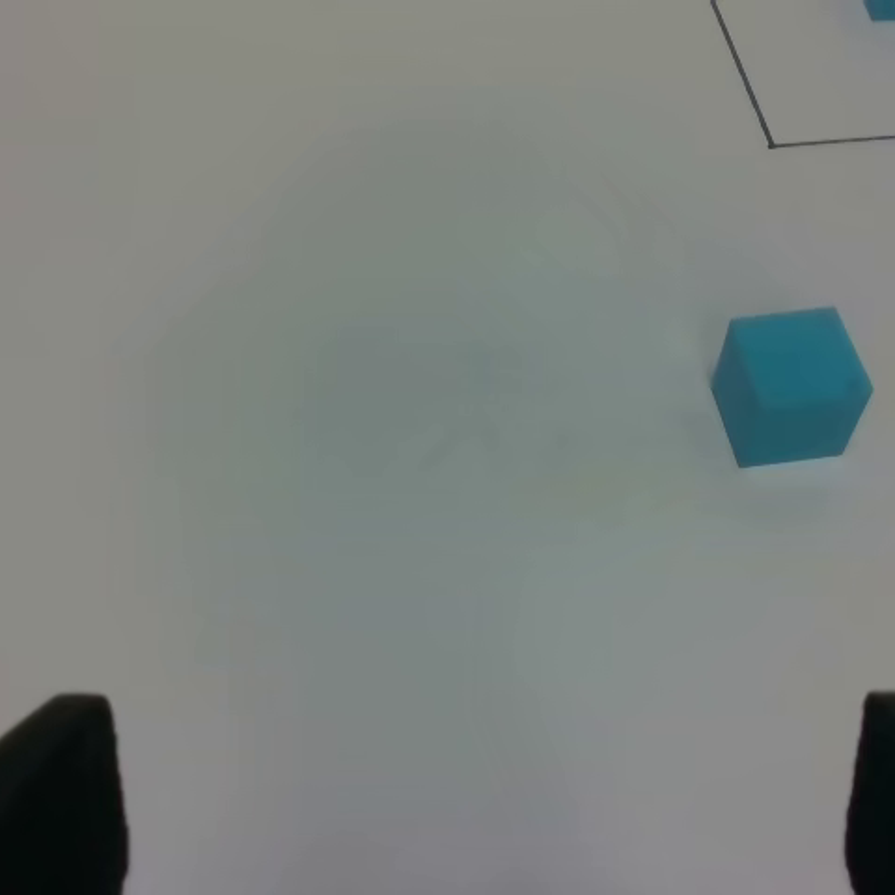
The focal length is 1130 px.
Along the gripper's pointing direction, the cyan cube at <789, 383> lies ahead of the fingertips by 10.5 inches.
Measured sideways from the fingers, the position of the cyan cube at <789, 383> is 4.3 inches right.
